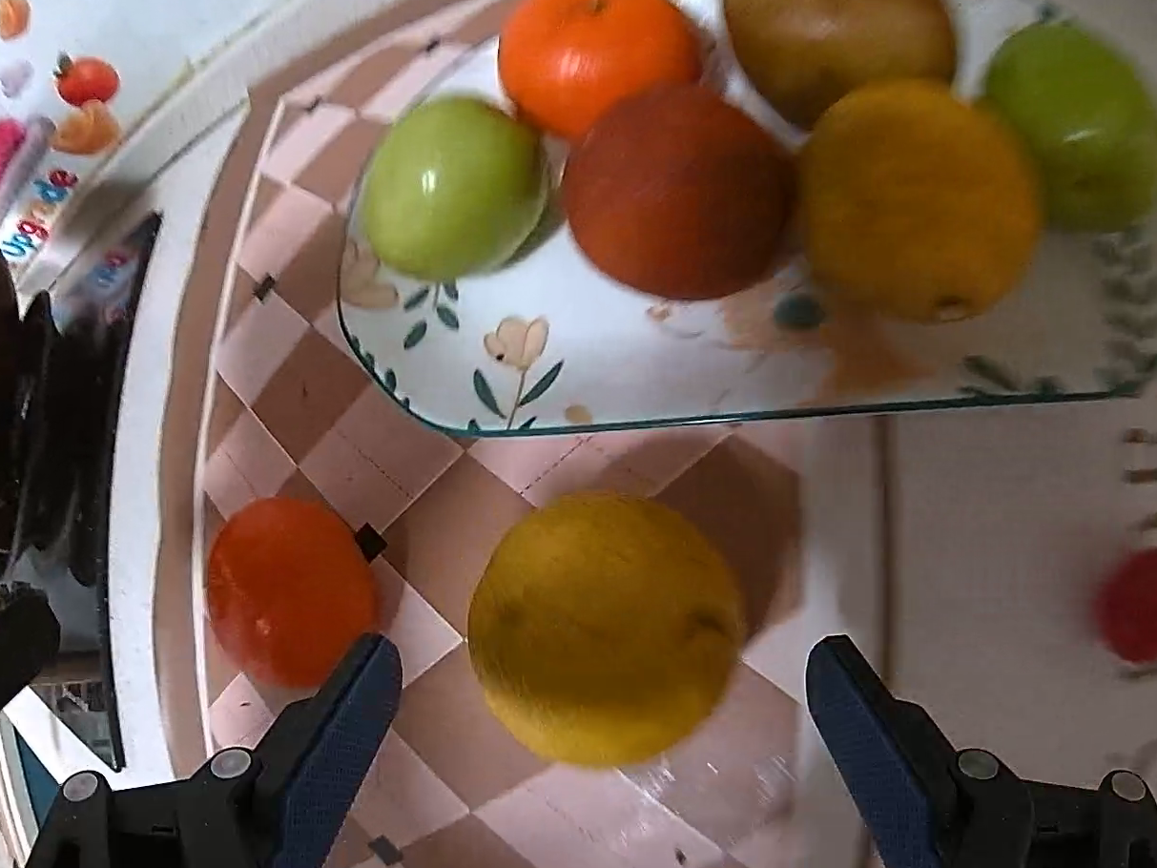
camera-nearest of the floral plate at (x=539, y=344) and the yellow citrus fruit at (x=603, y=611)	The yellow citrus fruit
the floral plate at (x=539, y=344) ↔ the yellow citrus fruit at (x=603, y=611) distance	0.09 m
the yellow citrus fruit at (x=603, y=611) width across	0.06 m
